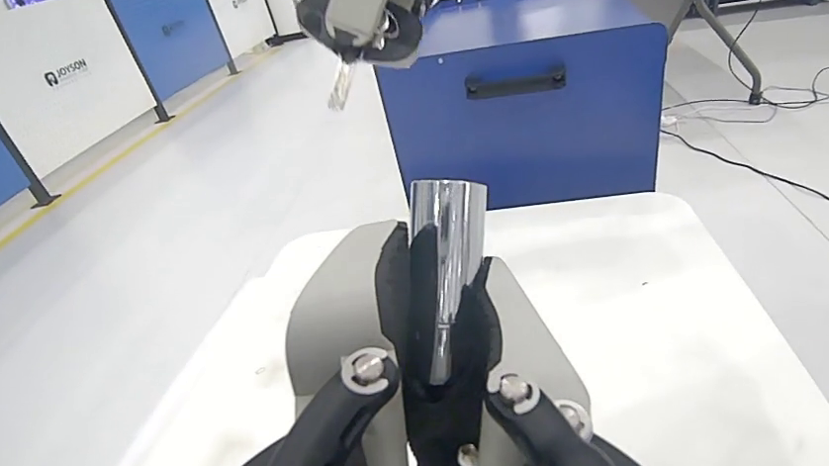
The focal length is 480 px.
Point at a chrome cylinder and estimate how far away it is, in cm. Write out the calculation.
Pixel: (446, 209)
Endpoints: (440, 384), (449, 180)
Size in the image = √((449 − 440)² + (384 − 180)²) = 204 px
Physical size ≈ 4.9 cm
Depth = focal length × physical size / size in the image = 480 × 4.9 / 204 = 11.5 cm
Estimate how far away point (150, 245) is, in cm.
218.1
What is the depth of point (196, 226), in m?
2.26
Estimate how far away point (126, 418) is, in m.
1.32
